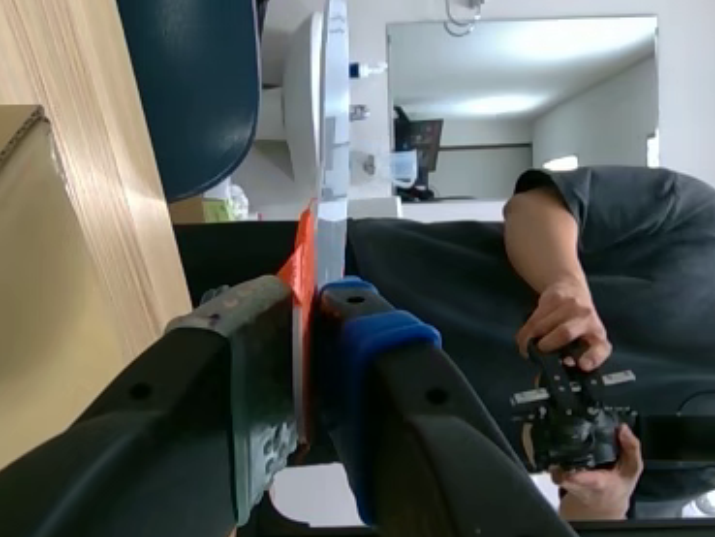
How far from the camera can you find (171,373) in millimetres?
93

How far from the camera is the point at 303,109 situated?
221.9 centimetres

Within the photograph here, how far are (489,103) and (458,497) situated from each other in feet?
9.698

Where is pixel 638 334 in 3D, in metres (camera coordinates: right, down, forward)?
(0.423, 0.099, 1.125)

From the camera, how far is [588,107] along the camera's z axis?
2.930 meters

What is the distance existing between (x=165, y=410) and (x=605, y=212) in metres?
1.112

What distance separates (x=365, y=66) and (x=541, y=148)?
3.314ft

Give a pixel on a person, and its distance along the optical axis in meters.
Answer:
(663, 313), 1.124 meters

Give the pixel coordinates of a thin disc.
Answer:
[336,80]

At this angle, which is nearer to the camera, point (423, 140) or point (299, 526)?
point (299, 526)

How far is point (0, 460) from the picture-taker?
136 mm

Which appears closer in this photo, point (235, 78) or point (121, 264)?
point (121, 264)

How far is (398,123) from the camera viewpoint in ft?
8.969

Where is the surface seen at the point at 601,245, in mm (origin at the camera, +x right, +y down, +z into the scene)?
(369, -35, 1135)

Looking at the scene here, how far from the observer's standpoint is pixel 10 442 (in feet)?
0.458

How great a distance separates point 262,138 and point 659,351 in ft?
5.274

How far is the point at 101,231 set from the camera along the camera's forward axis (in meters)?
0.457

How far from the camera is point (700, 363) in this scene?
1133 millimetres

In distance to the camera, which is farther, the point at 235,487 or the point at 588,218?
the point at 588,218
